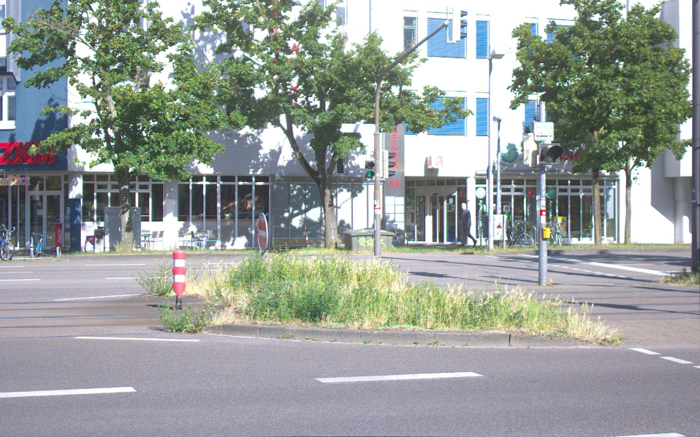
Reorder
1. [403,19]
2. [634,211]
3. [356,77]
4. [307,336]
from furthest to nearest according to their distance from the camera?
[634,211] > [403,19] > [356,77] > [307,336]

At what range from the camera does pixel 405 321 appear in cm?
1384

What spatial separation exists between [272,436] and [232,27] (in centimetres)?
3860

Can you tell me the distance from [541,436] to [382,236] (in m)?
36.6

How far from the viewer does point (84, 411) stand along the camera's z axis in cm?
904

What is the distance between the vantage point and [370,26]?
169 ft

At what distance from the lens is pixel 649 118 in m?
42.5

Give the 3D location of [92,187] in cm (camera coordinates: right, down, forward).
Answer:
(-962, -100, 4716)

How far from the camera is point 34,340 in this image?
13.4 meters

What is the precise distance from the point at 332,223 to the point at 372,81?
728cm

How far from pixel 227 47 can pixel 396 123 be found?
10.2 meters

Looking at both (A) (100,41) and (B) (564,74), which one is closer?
(A) (100,41)

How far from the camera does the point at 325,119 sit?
43.1 meters

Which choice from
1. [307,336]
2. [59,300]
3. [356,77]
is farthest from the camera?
[356,77]

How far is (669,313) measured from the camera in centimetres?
1680

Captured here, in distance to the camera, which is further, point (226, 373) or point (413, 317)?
point (413, 317)

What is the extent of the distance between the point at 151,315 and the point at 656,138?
29496 mm

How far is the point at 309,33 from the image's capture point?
43.7m

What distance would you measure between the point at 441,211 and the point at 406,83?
13.4 metres

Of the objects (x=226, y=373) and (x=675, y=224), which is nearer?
(x=226, y=373)

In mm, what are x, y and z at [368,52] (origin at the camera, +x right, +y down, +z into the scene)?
(727, -5784, 44884)

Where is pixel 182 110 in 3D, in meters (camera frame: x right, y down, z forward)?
(-4.86, -3.03, 36.69)

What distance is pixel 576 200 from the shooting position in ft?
196
